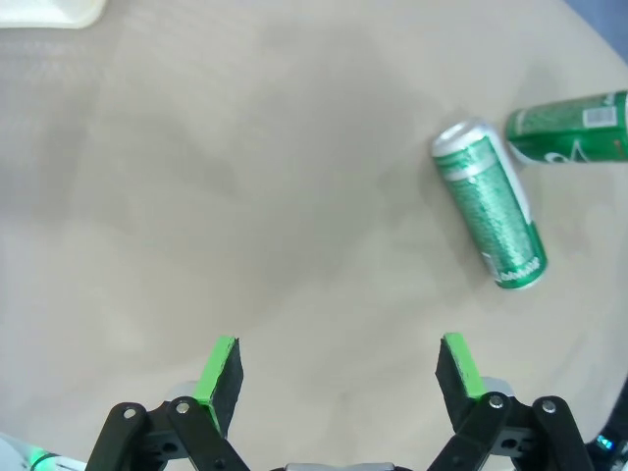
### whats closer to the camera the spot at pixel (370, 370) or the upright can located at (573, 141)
upright can located at (573, 141)

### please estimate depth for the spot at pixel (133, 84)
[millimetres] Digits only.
207

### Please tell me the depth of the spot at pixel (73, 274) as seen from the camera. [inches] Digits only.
8.4

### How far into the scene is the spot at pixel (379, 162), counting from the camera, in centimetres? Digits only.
25.4

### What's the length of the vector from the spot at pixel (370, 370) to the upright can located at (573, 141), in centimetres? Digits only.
24.1

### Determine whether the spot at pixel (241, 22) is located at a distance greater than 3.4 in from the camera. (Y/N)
Y.

